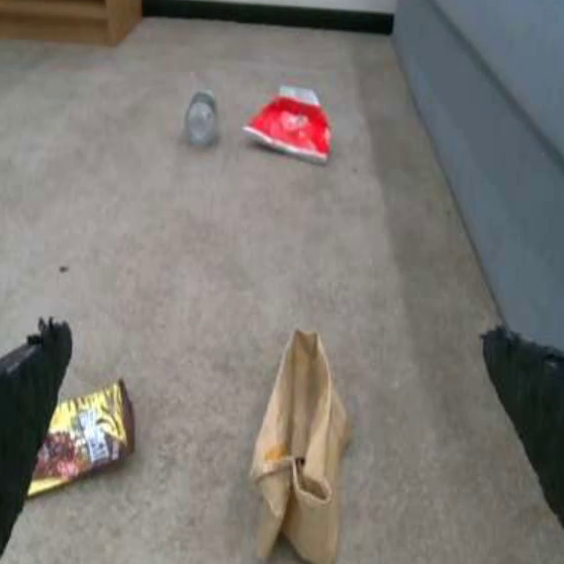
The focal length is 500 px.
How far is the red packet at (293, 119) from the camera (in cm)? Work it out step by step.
Physical size: about 14.0 cm
Edge pixels: (263, 109), (331, 133)
Size in the image = sqrt((331 - 263)^2 + (133 - 109)^2) = 72 px
Depth = focal length * physical size / size in the image = 500 * 14.0 / 72 = 97.2 cm
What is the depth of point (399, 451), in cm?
48.5
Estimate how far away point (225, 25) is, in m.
1.611
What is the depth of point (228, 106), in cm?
110.5
